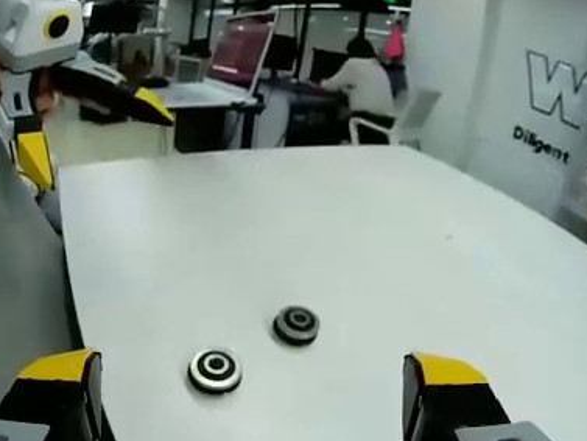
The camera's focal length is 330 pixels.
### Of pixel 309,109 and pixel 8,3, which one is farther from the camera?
pixel 309,109

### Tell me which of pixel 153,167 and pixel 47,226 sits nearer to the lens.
pixel 47,226

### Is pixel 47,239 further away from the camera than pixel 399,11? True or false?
false

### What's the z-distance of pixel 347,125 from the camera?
2331 millimeters

